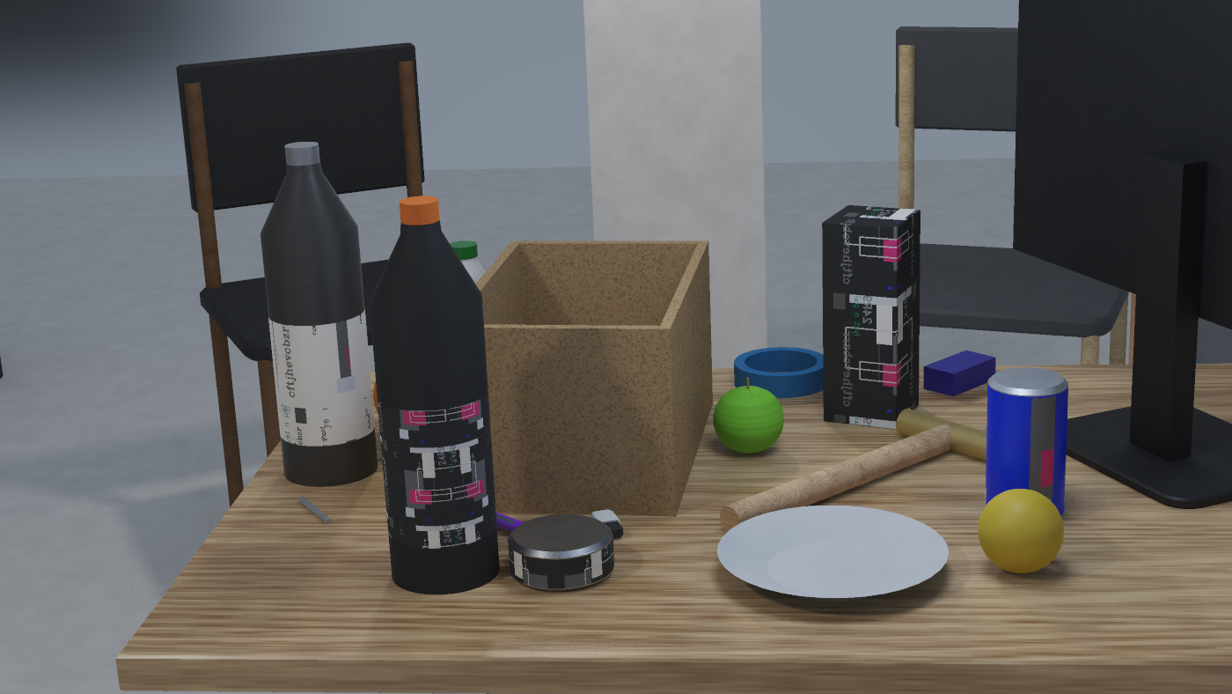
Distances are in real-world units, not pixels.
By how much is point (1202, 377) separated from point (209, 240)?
188.4 centimetres

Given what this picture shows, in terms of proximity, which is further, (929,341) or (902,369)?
(929,341)

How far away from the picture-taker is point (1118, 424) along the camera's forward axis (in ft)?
5.802

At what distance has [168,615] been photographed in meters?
1.471

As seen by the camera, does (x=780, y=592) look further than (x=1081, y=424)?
No

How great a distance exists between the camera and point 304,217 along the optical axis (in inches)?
65.26

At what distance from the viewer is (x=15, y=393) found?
13.937 ft

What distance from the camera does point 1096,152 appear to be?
5.716ft

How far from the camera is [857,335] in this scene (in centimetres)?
179.5

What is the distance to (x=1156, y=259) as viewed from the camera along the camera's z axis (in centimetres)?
164.3

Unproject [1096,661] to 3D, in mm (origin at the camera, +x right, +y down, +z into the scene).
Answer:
(343, 225, 1334)

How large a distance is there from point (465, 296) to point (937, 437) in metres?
0.516

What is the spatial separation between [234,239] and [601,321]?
3871 millimetres

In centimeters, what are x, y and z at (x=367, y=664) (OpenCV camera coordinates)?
(-18.5, 23.6, 138.8)

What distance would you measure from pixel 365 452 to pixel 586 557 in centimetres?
34.1

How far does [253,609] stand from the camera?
1.474 m

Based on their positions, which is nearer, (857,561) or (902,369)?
(857,561)
